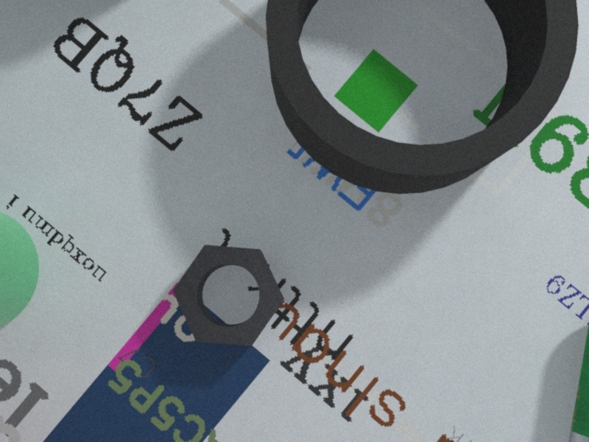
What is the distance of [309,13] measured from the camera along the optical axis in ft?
0.992

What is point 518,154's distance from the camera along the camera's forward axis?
29.8 cm

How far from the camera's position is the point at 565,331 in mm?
293

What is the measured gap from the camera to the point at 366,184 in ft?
0.944

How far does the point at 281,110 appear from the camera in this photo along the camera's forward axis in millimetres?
289

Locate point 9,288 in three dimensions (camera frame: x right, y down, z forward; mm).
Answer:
(-91, 22, 267)

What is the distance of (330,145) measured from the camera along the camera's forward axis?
25.1cm

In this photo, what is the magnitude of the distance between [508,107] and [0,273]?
6.63 inches

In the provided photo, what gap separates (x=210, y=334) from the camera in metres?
0.276

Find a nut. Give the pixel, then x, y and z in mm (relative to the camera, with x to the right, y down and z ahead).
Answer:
[196, 305], at (-33, 28, 277)

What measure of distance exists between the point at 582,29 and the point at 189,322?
175 millimetres

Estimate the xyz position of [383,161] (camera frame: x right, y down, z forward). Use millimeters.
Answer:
(26, -18, 249)

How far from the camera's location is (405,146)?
0.820ft

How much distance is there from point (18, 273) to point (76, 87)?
72 mm

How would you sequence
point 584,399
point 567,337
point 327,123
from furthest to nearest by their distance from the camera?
point 567,337 > point 584,399 > point 327,123

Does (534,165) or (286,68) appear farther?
(534,165)

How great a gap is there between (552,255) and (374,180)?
0.239ft

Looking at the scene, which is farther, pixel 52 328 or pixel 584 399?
pixel 52 328
